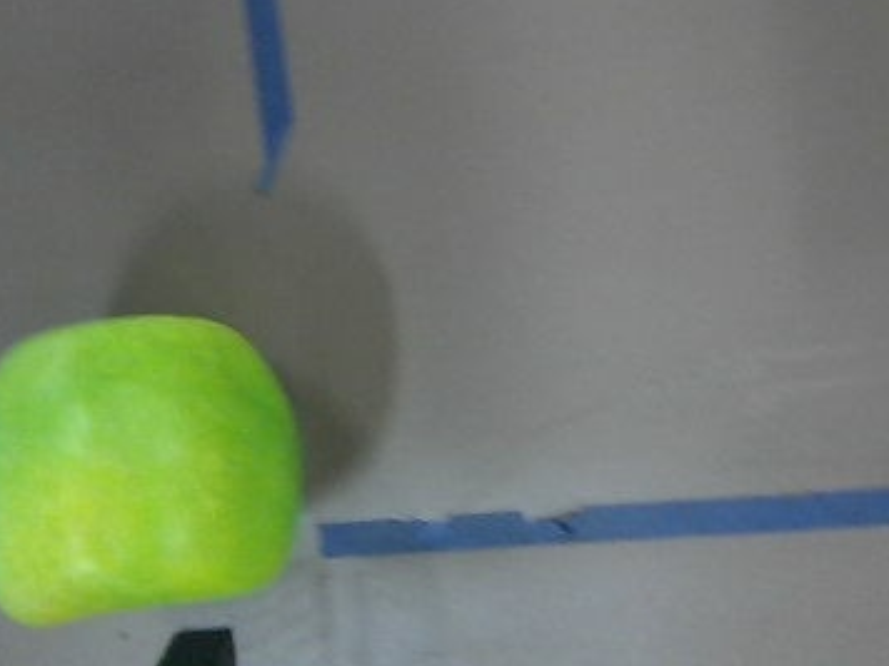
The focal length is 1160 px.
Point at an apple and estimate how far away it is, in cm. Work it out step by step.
Pixel: (128, 455)
Opposite edges: (104, 320), (149, 606)
Apparent span = sqrt((149 - 104)^2 + (606 - 320)^2) = 290 px
Physical span: about 6.9 cm
Distance = focal length * physical span / apparent span = 1160 * 6.9 / 290 = 27.6 cm
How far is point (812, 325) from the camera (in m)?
0.296
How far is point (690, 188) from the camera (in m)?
0.300
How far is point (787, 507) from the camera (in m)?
0.301
